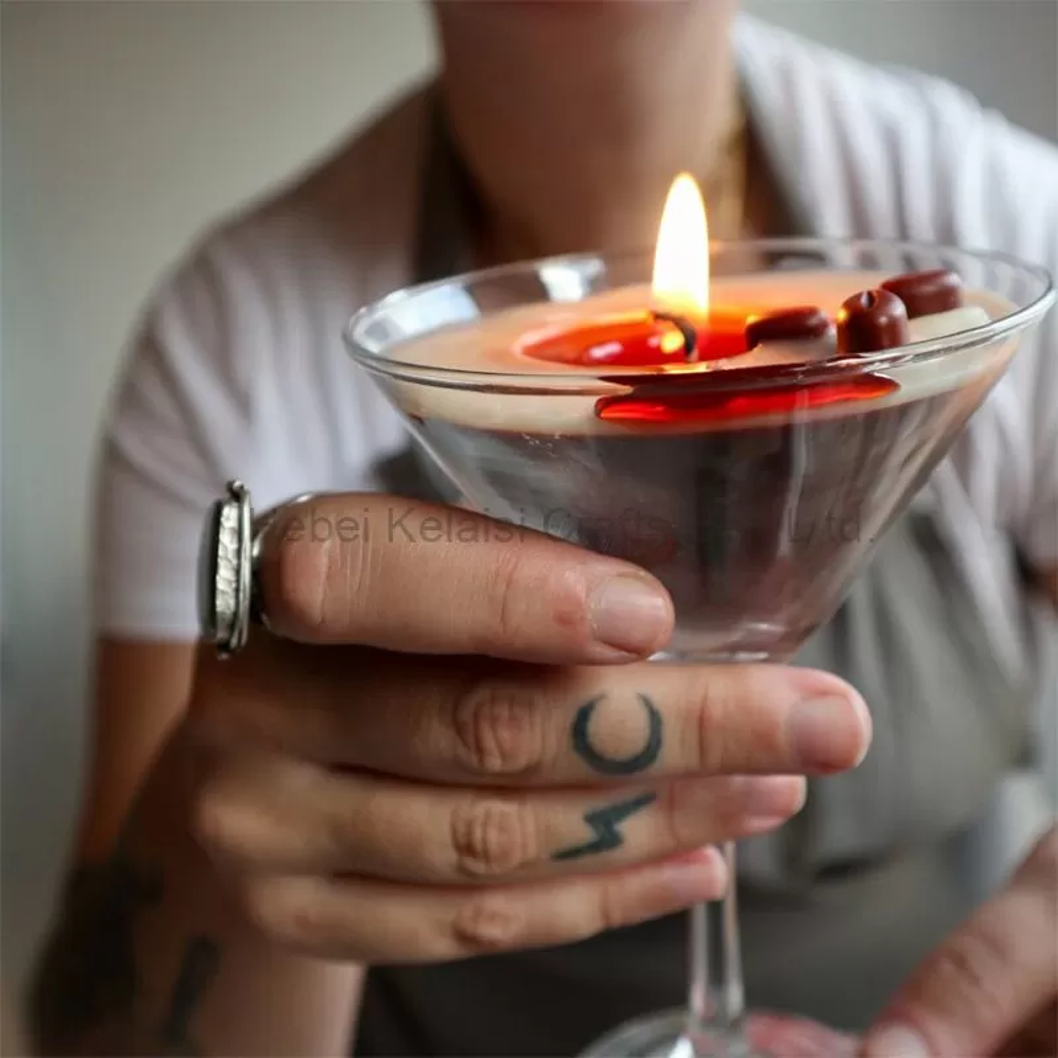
How long is the candle at [691, 339] at its longest point? (in mm) Format: JSON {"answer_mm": 91}
real length of the silver ring? (in mm) Format: JSON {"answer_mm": 28}
What does the coffee bean at [788, 325] measure lengthwise? (in mm) Format: JSON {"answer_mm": 12}
Taking depth into account, what's the distance between the coffee bean at [788, 325] and the silver ring at [232, 569]? (in mm) Format: JSON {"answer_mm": 96}
